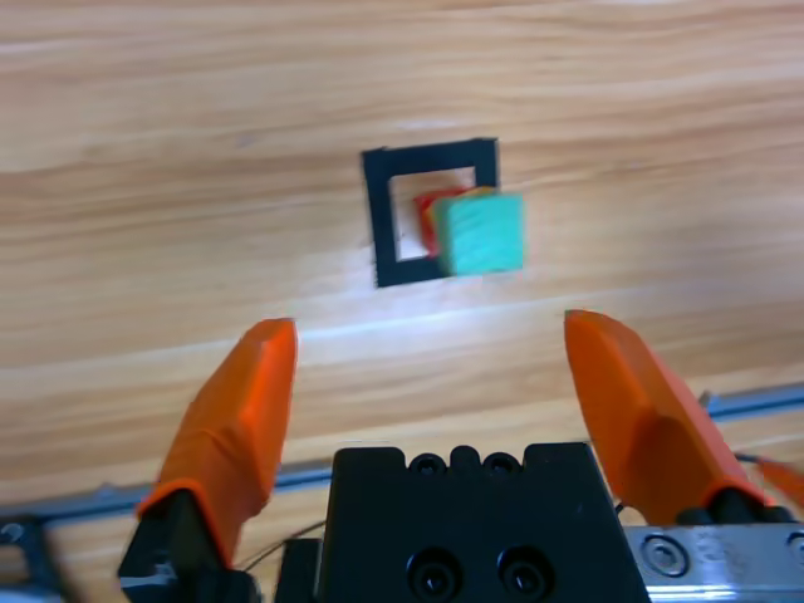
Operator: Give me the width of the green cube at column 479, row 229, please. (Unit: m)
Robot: About 0.053 metres.
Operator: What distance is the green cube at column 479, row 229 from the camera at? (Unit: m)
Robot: Its depth is about 0.297 metres.
